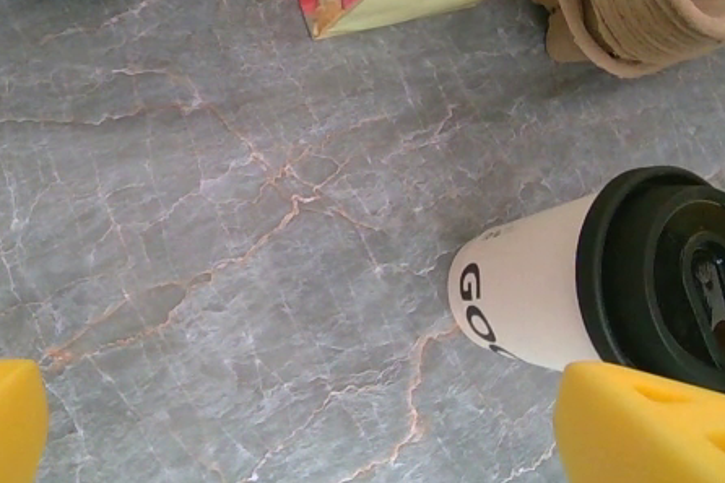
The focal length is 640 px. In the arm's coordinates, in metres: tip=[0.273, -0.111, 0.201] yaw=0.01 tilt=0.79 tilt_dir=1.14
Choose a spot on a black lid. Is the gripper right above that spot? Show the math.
Black lid: at (683, 301)
Where the gripper would land: (126, 341)
Gap right in the picture ≈ 0.168 m
Gap up in the picture ≈ 0.012 m
Picture right, in the arm's axes = (cos(yaw), sin(yaw)) = (cos(0.01), sin(0.01)) = (1.000, 0.010)
Picture up, in the arm's axes = (-sin(yaw), cos(yaw)) = (-0.010, 1.000)
Move = gap right × picture right + gap up × picture up = 0.168 × (1.000, 0.010) + 0.012 × (-0.010, 1.000) = (0.168, 0.014) m
New position = tip + move = (0.273, -0.111) + (0.168, 0.014) = (0.441, -0.097) m
Distance to move = √(0.168² + 0.014²) = 0.169 m
Lined up (within 0.02 m)? 0.169 ≥ 0.02, so no
